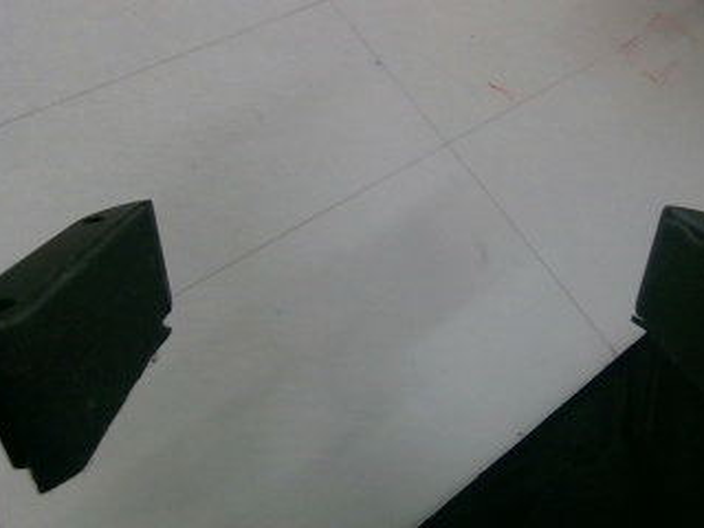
The spot at (669, 493) sits 6.2 in from the camera.
In the depth comparison of the spot at (544, 366) and the spot at (47, 394), the closer one is the spot at (47, 394).
In this image, the depth of the spot at (172, 388) is roughly 6.2 in.
Straight-line distance, the spot at (544, 366) to the spot at (1, 124): 8.7 in.
In this image, the depth of the spot at (1, 124) is roughly 7.3 in.
Taking depth into account, the spot at (47, 394) and the spot at (172, 388) are 3.9 in apart.
By my estimate, the spot at (388, 144) is 7.8 in from the camera.
